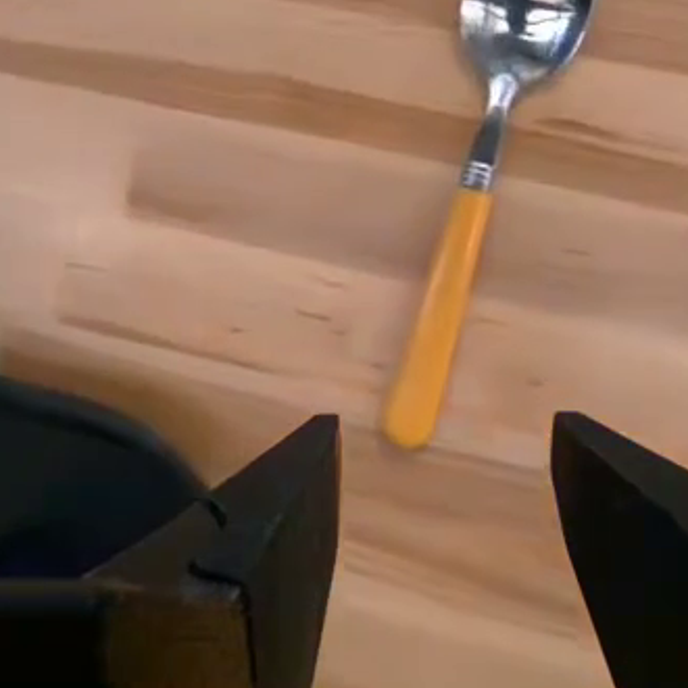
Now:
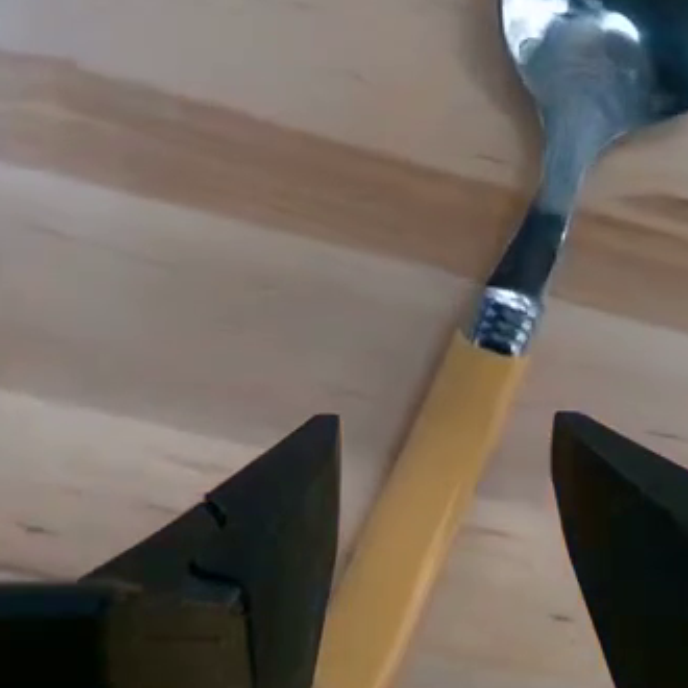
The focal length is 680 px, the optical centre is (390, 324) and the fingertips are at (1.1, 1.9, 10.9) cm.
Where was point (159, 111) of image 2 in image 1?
[329, 97]
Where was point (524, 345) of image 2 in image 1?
[488, 186]
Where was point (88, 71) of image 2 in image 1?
[297, 81]
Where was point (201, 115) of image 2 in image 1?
[344, 97]
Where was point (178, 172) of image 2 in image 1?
[333, 123]
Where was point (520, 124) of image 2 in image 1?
[476, 86]
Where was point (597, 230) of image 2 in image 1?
[524, 138]
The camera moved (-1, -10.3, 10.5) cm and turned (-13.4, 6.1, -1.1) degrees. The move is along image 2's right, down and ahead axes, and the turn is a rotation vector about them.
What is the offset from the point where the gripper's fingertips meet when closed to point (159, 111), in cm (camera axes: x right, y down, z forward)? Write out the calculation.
In image 1: (329, 97)
Lens distortion: small
With the camera's turn undone = (329, 97) rotated by (13.4, -6.1, 1.1) degrees = (250, -107)
Parallax in y = -107 − 111 = -218 px
Pixels from centre = -107 − 324 = -431 px
Depth = (focal length × move down − pixels from centre × move ahead) / parallax = (680 × (-10.3) − (-431) × 10.5) / (-218) = (-7004 − (-4525.5)) / (-218) = -2478.5 / (-218) = 11.4 cm
Right of the camera = (x − centre x) × depth / focal length = (159 − 390) × 11.4 / 680 = -3.9 cm
Down from the camera = (y − centre y) × depth / focal length = (111 − 324) × 11.4 / 680 = -3.6 cm
Offset = (right, down, depth) − fingertips = (-3.9, -3.6, 11.4) − (1.1, 1.9, 10.9) = (-5.0, -5.5, 0.5) cm
Between the fingers? no
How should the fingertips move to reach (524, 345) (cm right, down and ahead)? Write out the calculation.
In image 1: (488, 186)
Lens distortion: small
With the camera's turn undone = (488, 186) rotated by (13.4, -6.1, 1.1) degrees = (424, 12)
Parallax in y = 12 − 345 = -333 px
Pixels from centre = 12 − 324 = -312 px
Depth = (focal length × move down − pixels from centre × move ahead) / parallax = (680 × (-10.3) − (-312) × 10.5) / (-333) = (-7004 − (-3276)) / (-333) = -3728 / (-333) = 11.2 cm
Right of the camera = (x − centre x) × depth / focal length = (524 − 390) × 11.2 / 680 = 2.2 cm
Down from the camera = (y − centre y) × depth / focal length = (345 − 324) × 11.2 / 680 = 0.3 cm
Offset = (right, down, depth) − fingertips = (2.2, 0.3, 11.2) − (1.1, 1.9, 10.9) = (1.1, -1.6, 0.3) cm
Between the fingers? maybe
